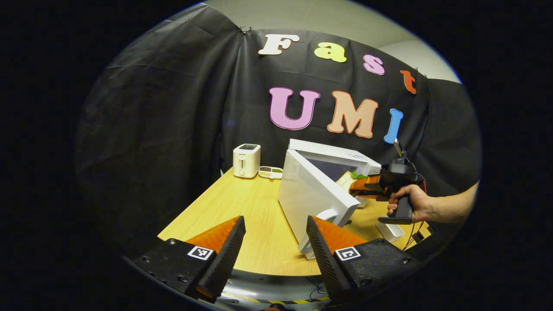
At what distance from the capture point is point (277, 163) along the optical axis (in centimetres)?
91.5

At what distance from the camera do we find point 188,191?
62.5cm

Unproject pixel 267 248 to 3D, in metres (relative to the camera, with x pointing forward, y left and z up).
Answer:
(0.284, 0.023, -0.262)

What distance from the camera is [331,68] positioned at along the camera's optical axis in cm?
66.6

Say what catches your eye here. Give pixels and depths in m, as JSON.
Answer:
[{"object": "table", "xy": [258, 224], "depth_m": 0.373}]

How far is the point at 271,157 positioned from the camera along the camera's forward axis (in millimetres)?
907

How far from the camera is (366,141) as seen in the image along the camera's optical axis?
2.556ft

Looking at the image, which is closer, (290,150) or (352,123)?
(290,150)

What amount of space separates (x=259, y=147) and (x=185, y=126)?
0.420m

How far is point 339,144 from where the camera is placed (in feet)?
2.669

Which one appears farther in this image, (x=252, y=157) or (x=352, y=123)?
(x=352, y=123)

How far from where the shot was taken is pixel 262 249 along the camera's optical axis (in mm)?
280

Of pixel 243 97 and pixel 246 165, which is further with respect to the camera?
pixel 243 97

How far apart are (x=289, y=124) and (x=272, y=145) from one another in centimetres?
18.3

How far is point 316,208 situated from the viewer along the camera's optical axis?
0.253 meters

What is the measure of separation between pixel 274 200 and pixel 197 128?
56.2 cm

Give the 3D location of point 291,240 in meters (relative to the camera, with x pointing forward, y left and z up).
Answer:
(0.323, -0.043, -0.260)

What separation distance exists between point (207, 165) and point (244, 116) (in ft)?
1.394
